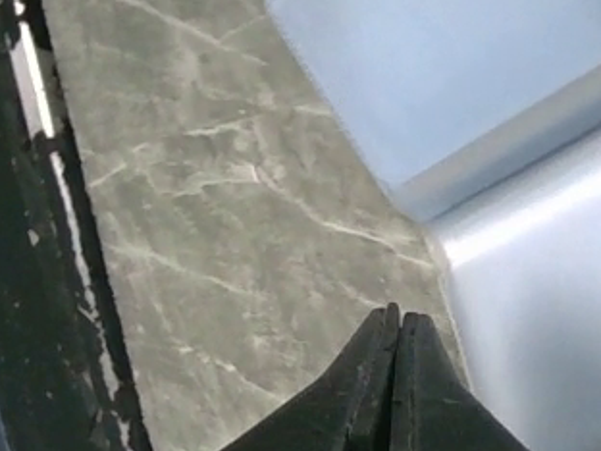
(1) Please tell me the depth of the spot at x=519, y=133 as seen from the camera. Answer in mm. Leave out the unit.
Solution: 165
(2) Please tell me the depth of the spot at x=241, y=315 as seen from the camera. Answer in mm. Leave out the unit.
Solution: 242
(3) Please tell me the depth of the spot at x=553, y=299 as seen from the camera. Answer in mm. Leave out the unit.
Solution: 164
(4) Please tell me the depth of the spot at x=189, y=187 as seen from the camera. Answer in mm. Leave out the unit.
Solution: 243
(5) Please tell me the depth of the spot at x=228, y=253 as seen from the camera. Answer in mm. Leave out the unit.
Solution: 240
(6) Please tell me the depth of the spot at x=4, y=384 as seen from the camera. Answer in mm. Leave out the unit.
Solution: 306
